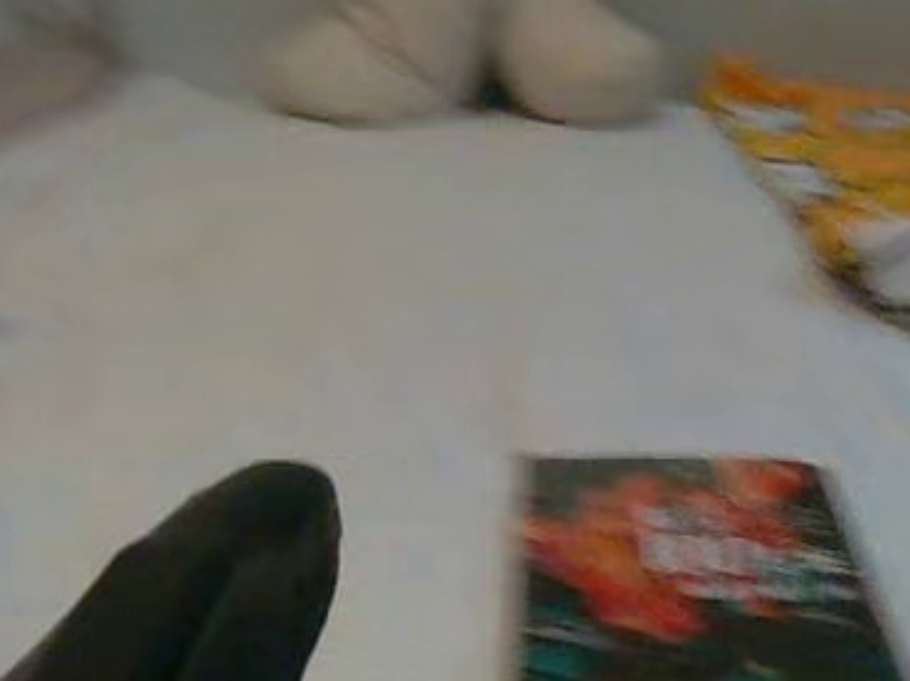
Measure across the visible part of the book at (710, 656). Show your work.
Real span ≈ 13.5 cm
Edge pixels: (521, 656), (893, 656)
Span in pixels = 893 - 521 = 372 px
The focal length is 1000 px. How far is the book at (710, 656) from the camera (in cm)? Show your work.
Distance = focal length · real span / span in pixels = 1000 · 13.5 / 372 = 36.3 cm
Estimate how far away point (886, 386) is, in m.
0.570
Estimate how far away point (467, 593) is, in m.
0.392
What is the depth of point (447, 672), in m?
0.354
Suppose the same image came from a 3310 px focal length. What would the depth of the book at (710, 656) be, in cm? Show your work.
Distance = focal length · real span / span in pixels = 3310 · 13.5 / 372 = 120.1 cm
